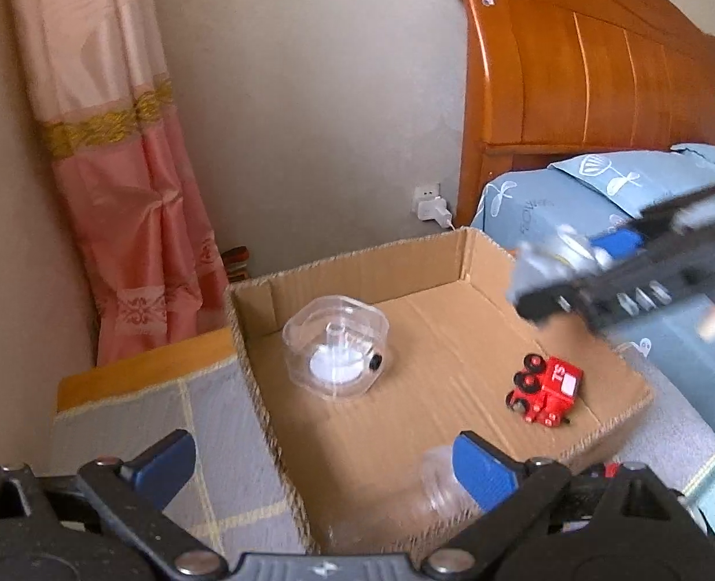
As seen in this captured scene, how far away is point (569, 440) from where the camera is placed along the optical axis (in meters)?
0.28

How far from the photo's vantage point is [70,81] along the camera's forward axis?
17.37 inches

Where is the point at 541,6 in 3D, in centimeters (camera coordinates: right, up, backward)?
(48.3, 74.2, -86.1)

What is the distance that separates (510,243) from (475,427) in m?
0.74

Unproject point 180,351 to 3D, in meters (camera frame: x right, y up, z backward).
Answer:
(-0.167, -0.056, -0.382)

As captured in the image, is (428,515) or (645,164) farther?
(645,164)

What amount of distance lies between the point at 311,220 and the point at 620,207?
777 millimetres

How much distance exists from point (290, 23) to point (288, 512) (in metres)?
0.94

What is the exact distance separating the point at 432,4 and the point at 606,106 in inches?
22.51

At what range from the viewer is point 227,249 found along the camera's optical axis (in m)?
1.06

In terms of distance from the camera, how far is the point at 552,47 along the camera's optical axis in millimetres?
902

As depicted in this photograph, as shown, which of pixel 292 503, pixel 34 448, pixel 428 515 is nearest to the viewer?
pixel 292 503

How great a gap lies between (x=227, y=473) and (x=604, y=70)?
1.33 metres

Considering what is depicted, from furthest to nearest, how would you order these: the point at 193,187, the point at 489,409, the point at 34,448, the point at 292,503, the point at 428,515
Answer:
the point at 193,187 → the point at 34,448 → the point at 489,409 → the point at 428,515 → the point at 292,503

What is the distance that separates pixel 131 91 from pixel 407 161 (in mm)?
771

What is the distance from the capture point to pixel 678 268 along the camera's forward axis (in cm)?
15.5

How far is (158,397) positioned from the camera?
33.4 centimetres

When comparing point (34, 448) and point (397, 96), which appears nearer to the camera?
point (34, 448)

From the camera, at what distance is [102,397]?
0.33 meters

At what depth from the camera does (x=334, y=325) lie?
1.085ft

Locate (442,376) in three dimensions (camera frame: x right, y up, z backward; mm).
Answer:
(69, -68, -339)

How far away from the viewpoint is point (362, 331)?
327 mm

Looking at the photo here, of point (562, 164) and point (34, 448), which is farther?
point (562, 164)
